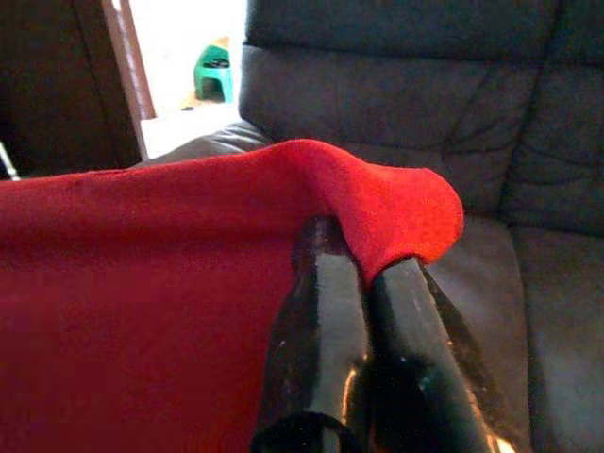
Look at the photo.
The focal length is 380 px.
Which sits further from the lens, the surface at (138, 320) or the surface at (433, 143)? Tell me briefly. The surface at (433, 143).
What distance separates the surface at (244, 213) from the camera? Use mm. Tell me briefly. Estimated at 101 millimeters.
Would you say the surface at (125, 185) lies more than 69 millimeters from where the camera is? Return a boolean. True
Between the surface at (65, 188) and the surface at (349, 247), which is at greater depth? Answer in a sentence. My answer is the surface at (65, 188).
How far is the surface at (209, 177) from me, looking through this camera? Use mm. Tell me briefly. 102 millimeters from the camera.
